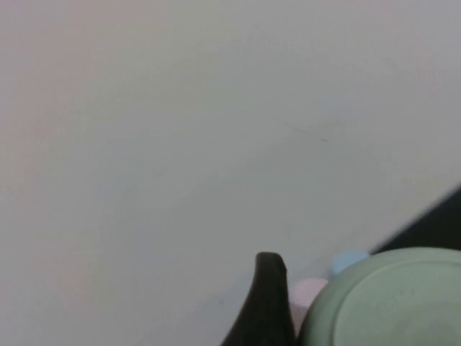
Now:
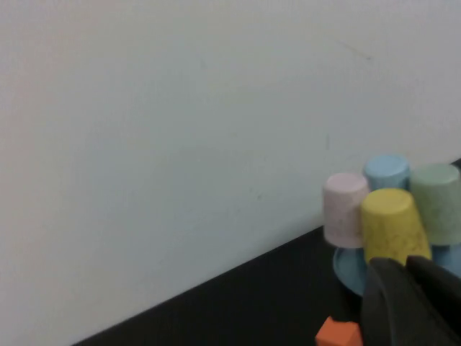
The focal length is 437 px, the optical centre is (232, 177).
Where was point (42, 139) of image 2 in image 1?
out of view
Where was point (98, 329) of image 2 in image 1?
out of view
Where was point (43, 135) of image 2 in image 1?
out of view
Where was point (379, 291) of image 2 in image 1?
on the gripper
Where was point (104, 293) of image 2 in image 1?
out of view
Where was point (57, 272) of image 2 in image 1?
out of view
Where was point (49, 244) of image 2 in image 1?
out of view
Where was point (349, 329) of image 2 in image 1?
out of view
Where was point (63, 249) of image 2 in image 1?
out of view
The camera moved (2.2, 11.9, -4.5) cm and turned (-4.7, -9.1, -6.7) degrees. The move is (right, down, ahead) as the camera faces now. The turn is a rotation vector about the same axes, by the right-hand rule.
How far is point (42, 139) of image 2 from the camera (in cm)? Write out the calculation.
Match in image 1: out of view, so can't triangulate
Estimated depth: about 57.5 cm
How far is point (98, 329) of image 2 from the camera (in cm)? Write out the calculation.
Match in image 1: out of view, so can't triangulate
Estimated depth: about 70.3 cm
